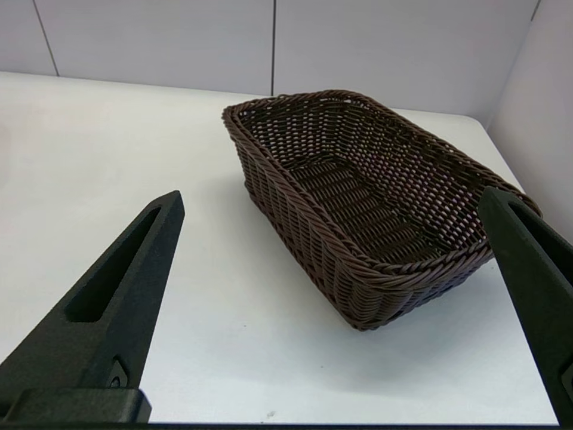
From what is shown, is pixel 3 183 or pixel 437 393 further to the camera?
pixel 3 183

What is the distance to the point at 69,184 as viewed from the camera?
0.459 m

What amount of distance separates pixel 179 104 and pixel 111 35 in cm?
16.3

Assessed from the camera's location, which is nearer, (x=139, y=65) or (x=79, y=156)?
(x=79, y=156)

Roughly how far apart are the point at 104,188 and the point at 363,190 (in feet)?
1.004

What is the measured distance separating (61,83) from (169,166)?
1.153 feet

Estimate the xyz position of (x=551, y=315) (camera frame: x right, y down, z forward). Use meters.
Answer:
(0.059, 0.022, 0.084)

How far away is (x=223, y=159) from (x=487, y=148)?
1.300 ft

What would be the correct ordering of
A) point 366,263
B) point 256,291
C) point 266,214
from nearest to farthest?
point 366,263 → point 256,291 → point 266,214

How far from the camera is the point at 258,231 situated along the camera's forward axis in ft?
1.348

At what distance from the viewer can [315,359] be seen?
0.300 meters

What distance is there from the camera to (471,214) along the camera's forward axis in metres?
0.365

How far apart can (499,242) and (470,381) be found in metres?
0.232

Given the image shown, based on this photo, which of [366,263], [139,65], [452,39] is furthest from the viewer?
[139,65]

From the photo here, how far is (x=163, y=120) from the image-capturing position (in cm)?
59.2

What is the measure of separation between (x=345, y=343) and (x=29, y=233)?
1.087 feet

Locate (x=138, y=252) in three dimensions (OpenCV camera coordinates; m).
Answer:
(-0.035, 0.009, 0.093)

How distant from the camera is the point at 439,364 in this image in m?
0.298

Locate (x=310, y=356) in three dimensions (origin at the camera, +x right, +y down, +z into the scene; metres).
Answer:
(0.019, 0.111, 0.301)

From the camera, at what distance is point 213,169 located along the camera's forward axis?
1.629 feet

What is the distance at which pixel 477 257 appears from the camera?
283 mm

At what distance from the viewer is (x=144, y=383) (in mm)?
281

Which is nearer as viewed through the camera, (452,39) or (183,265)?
(183,265)
